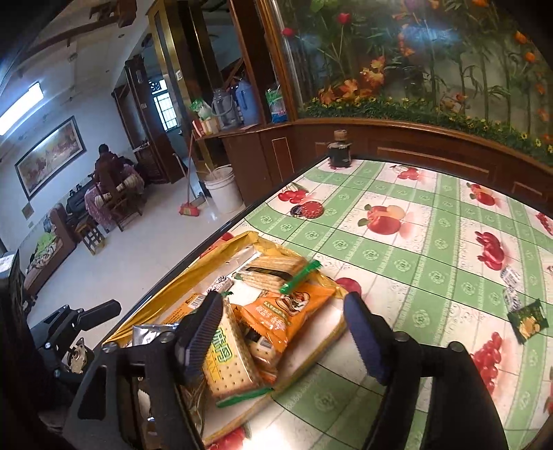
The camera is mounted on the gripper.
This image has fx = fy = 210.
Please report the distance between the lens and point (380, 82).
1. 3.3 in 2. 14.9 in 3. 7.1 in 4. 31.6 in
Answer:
4
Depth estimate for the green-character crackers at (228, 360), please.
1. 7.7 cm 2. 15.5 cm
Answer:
2
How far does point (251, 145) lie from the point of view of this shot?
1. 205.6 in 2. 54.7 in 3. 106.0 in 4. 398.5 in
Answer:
2
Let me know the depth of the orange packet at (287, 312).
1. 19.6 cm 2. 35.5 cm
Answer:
1
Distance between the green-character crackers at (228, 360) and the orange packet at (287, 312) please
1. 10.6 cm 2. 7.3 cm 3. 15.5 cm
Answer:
2
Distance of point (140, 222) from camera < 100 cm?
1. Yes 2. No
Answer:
2
